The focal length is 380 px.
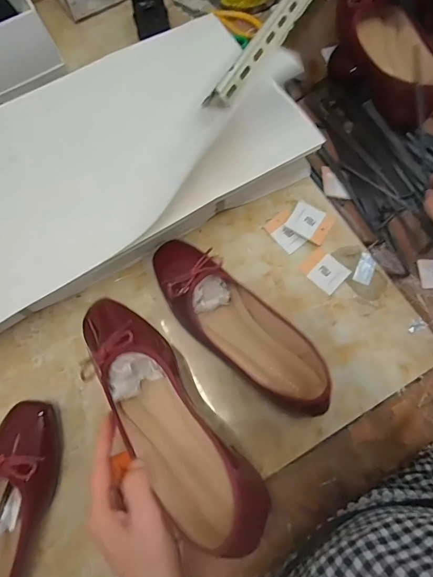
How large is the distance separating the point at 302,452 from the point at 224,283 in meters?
0.199

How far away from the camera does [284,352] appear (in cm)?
43.4

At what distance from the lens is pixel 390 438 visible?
0.423m

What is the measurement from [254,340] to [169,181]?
0.827 feet

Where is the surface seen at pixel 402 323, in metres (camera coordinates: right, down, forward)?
(0.217, 0.040, 0.449)

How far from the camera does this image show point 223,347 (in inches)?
17.16

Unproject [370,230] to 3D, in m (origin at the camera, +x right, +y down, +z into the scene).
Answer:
(0.200, -0.077, 0.489)

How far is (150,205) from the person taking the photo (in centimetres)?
52.5

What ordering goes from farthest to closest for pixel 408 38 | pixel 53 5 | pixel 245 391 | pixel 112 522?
pixel 53 5
pixel 408 38
pixel 245 391
pixel 112 522

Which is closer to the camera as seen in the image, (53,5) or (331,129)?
(331,129)

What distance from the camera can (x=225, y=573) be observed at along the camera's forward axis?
1.324 ft

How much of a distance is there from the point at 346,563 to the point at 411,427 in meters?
0.192

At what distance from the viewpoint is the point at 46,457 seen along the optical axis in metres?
0.405

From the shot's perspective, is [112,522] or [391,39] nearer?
[112,522]

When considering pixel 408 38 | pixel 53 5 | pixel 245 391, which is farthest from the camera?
pixel 53 5

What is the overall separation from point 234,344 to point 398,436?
0.200m

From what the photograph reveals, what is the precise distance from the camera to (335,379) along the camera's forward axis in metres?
0.436

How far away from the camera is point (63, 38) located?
1.848 feet

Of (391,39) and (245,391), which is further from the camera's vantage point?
(391,39)

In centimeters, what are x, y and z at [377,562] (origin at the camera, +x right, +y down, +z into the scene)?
(10.7, 18.2, 27.1)

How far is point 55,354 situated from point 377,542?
1.192ft

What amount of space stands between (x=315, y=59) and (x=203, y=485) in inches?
24.48

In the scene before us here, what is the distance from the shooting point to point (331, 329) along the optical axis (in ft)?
1.488
